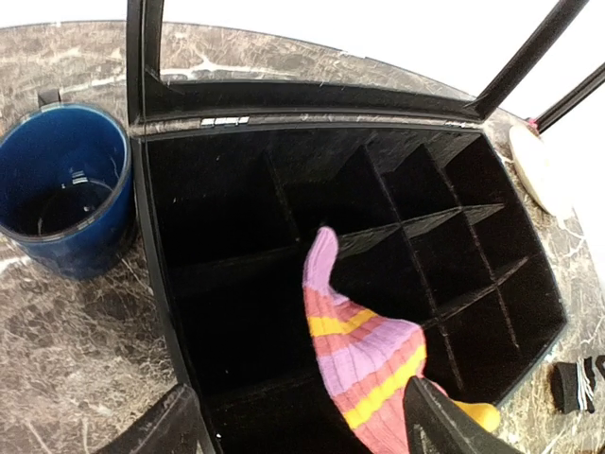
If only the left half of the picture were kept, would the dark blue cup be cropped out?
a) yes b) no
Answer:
b
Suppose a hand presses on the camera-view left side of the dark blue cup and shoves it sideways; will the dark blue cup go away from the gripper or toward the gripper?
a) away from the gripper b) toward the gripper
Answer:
b
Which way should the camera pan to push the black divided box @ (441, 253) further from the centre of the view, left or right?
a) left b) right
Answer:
a
